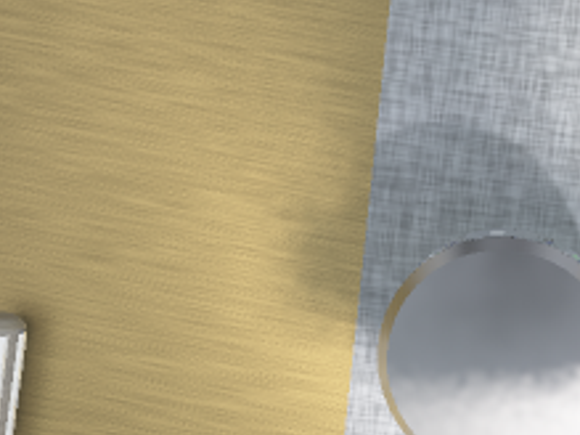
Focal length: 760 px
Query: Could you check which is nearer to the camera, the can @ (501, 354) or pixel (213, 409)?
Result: can @ (501, 354)
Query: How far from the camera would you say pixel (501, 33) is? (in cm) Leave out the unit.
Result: 26.5
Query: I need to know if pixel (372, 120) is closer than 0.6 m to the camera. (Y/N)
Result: Y.
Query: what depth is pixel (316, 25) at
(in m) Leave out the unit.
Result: 0.287
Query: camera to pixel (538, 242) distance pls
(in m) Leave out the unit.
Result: 0.238
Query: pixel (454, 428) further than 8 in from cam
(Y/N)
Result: Y.
